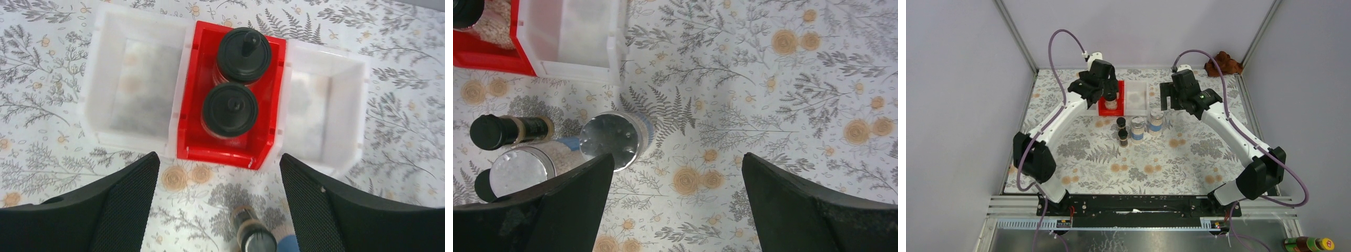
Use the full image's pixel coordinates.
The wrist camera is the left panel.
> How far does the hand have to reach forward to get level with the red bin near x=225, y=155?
90 mm
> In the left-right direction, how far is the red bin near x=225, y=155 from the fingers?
5 mm to the right
